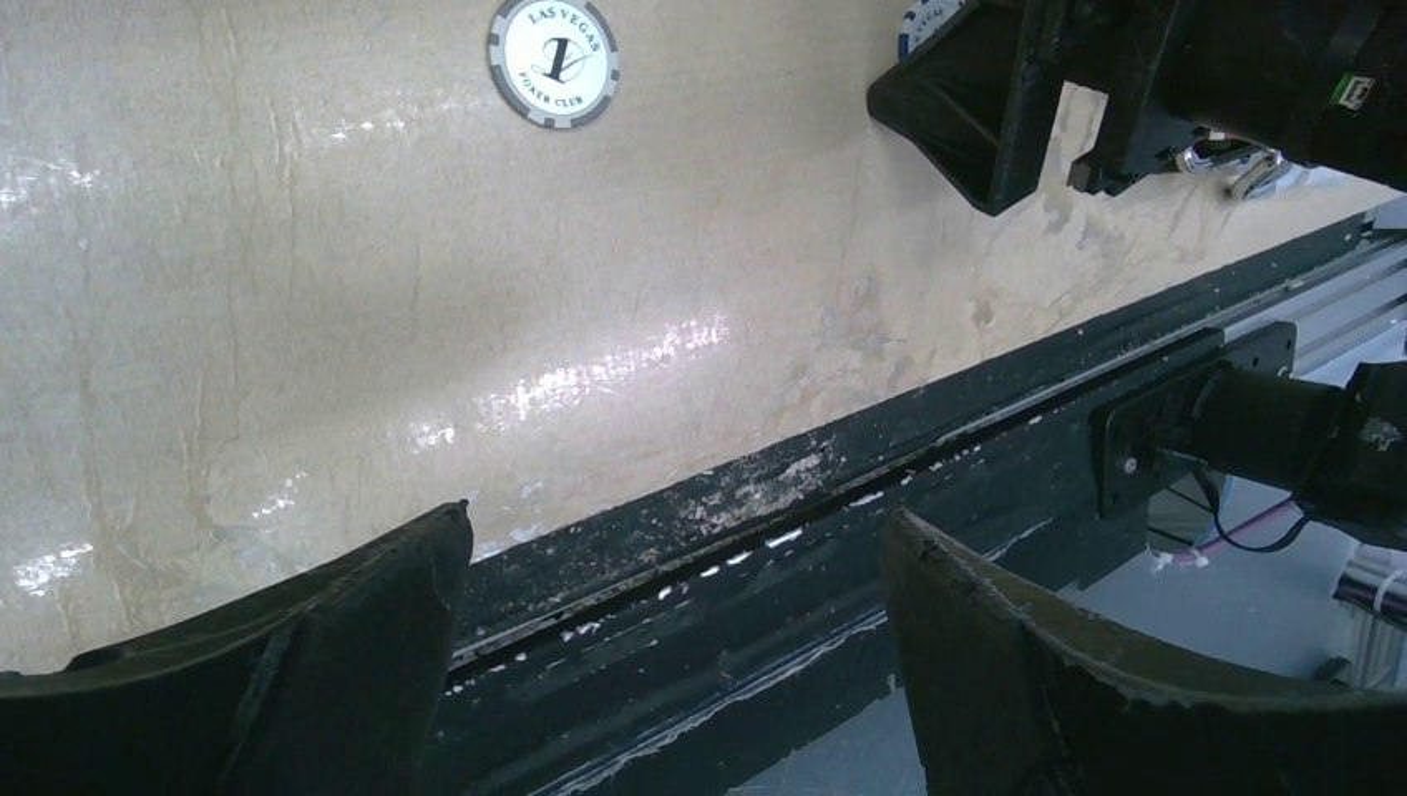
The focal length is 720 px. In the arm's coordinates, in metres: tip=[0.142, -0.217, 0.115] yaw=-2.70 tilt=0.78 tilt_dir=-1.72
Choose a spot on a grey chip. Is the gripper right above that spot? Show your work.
Grey chip: at (555, 62)
Spot straight below the gripper: (532, 413)
Error right in the picture ~ 0.009 m
Error up in the picture ~ 0.110 m
Picture right, in the arm's axes = (cos(yaw), sin(yaw)) = (cos(-2.70), sin(-2.70)) = (-0.904, -0.427)
Picture up, in the arm's axes = (-sin(yaw), cos(yaw)) = (0.427, -0.904)
Move = error right * picture right + error up * picture up = 0.009 * (-0.904, -0.427) + 0.110 * (0.427, -0.904) = (0.039, -0.103) m
Target = tip + move = (0.142, -0.217) + (0.039, -0.103) = (0.181, -0.320) m
Length of the move = sqrt(0.039**2 + (-0.103)**2) = 0.110 m
Lined up (within 0.02 m)? 0.110 >= 0.02, so no
